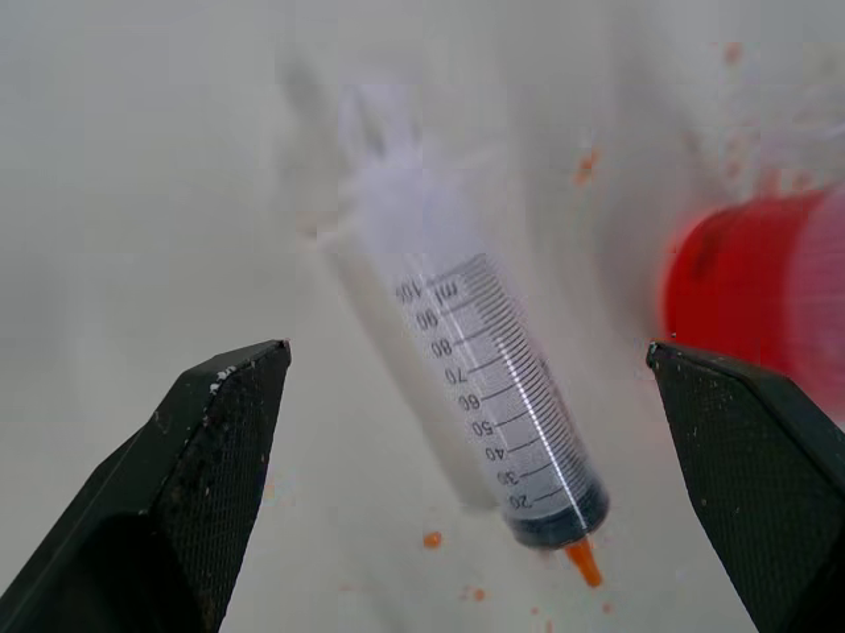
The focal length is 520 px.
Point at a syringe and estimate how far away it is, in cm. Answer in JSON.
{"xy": [439, 269], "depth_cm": 15.1}
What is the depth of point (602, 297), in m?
0.20
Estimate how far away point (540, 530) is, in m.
0.16
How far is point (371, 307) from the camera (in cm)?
16.3
